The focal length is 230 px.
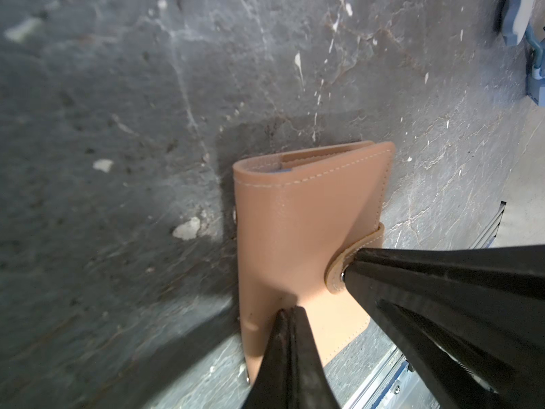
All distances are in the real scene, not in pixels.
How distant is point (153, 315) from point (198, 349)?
0.083 feet

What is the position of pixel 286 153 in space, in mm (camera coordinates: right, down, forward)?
(6, -18, 86)

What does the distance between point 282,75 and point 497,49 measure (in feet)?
0.83

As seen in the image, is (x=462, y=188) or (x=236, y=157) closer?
(x=236, y=157)

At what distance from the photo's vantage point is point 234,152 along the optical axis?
76 millimetres

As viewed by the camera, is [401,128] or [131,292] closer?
[131,292]

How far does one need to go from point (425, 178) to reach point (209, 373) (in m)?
0.18

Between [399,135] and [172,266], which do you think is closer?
[172,266]

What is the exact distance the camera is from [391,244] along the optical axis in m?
0.17

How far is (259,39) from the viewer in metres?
0.07

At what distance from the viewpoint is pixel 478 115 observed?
8.06 inches

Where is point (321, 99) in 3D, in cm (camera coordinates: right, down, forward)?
(2.0, -4.0, 8.9)

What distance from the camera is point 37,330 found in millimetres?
62

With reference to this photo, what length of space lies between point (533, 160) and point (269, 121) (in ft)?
1.98

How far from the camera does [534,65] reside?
10.05 inches

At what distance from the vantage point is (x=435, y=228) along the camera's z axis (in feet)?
0.72

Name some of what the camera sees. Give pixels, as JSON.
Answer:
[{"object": "tan card holder", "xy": [301, 230]}]

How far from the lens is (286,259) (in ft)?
0.27
